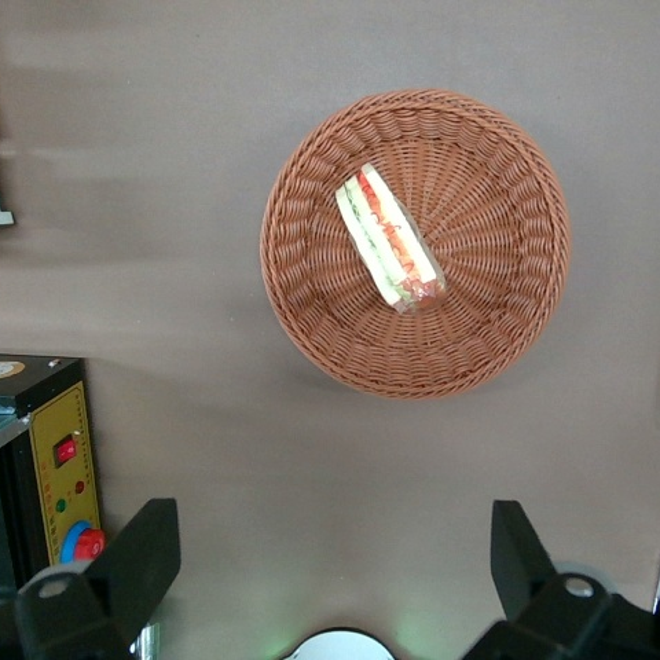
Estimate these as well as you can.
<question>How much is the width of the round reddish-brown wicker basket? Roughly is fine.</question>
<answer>I'd say 29 centimetres.</answer>
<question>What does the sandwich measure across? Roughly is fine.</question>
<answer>roughly 6 centimetres</answer>
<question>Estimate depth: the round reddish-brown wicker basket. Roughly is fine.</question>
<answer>It's about 56 centimetres away.</answer>
